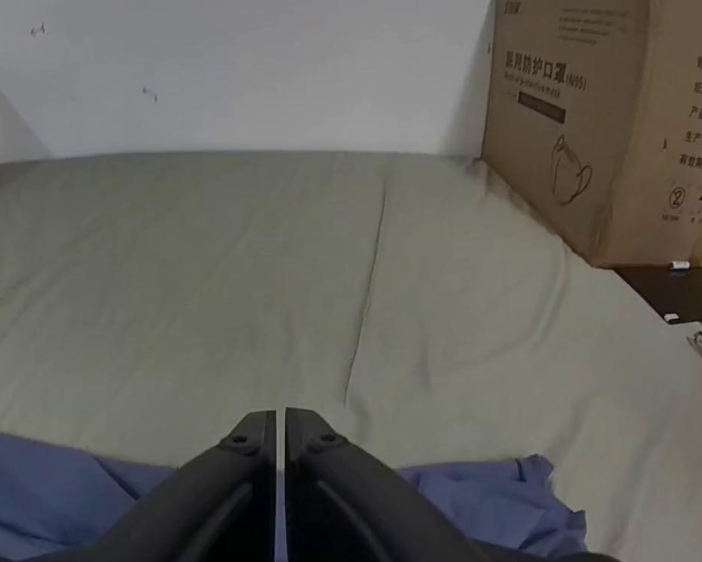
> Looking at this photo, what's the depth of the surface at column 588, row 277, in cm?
64.4 centimeters
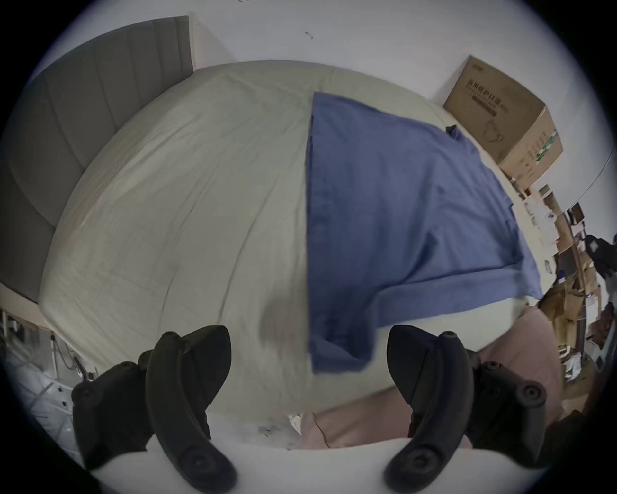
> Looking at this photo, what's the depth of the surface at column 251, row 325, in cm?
13.7 centimeters
